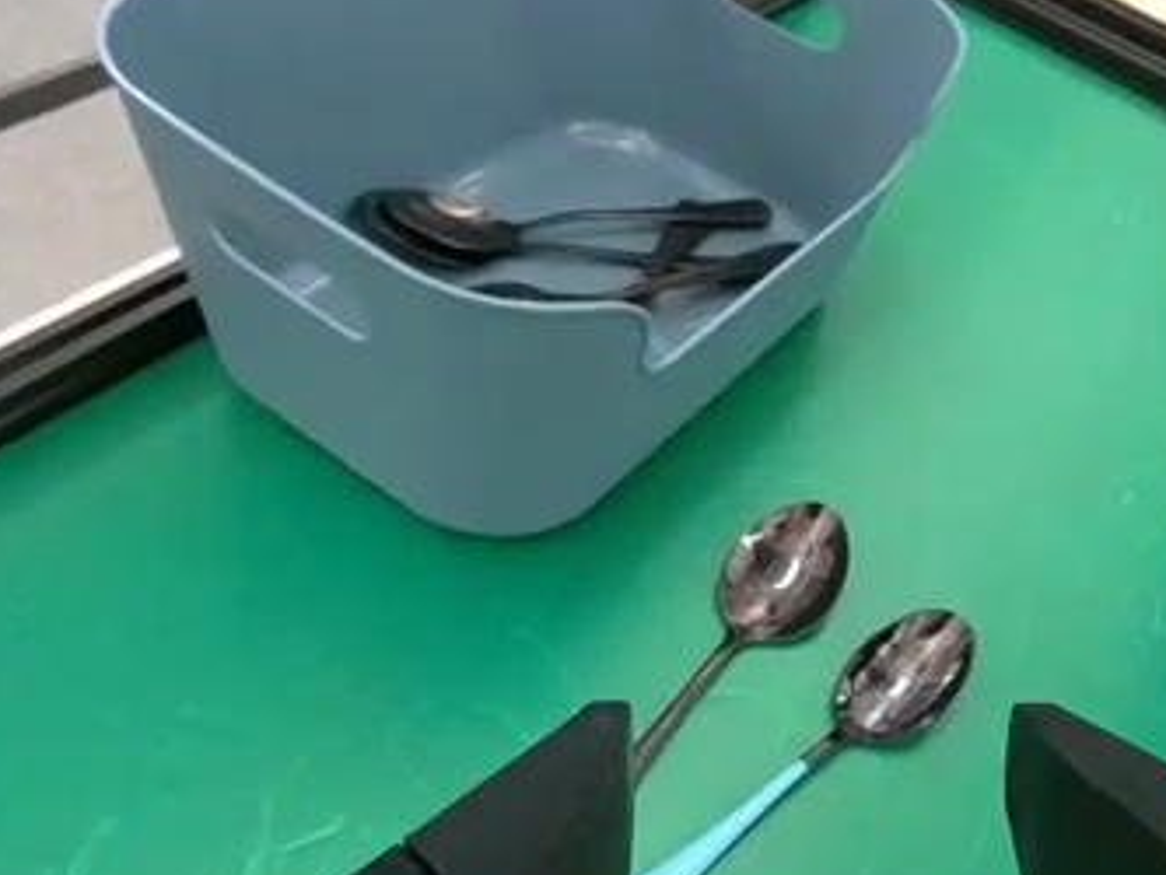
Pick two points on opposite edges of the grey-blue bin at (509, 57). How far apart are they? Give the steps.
True span ≈ 22.3 cm
Edge pixels: (173, 225), (863, 225)
Apparent span = 863 − 173 = 690 px
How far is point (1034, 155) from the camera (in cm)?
60.9
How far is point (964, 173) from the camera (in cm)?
58.4
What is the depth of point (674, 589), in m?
0.377
